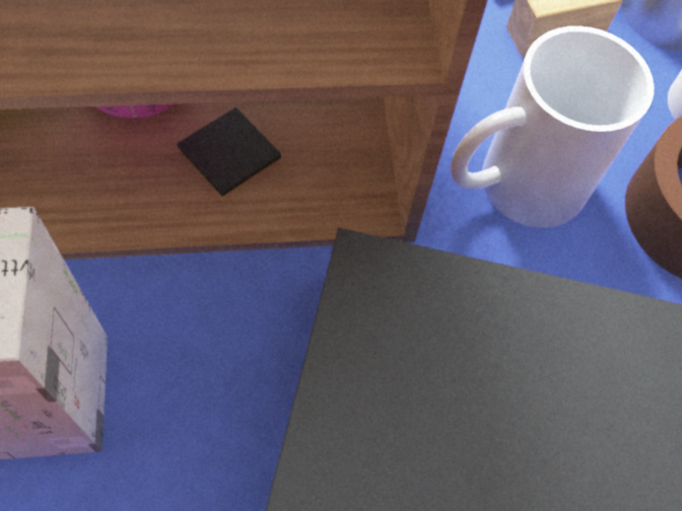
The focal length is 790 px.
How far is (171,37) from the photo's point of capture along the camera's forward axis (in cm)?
36.1

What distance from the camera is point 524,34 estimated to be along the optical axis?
0.557 meters

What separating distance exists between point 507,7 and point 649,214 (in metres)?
0.203

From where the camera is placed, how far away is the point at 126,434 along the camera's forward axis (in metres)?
0.434

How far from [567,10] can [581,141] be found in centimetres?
15.9

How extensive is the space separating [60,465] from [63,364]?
9.4 centimetres

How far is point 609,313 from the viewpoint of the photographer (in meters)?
0.413

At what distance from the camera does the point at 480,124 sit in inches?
17.08

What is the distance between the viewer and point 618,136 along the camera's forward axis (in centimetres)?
42.3

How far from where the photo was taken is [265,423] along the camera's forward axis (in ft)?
1.445

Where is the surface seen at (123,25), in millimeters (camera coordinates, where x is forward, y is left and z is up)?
(363, 99, 104)

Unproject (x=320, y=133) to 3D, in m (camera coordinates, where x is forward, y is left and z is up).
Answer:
(0.520, 0.014, 0.080)

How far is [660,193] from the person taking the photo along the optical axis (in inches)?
18.49

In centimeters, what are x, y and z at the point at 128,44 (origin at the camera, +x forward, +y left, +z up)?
(35.8, 9.5, 9.5)

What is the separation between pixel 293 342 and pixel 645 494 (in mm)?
204

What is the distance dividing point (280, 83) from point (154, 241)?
165mm

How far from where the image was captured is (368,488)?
366 millimetres
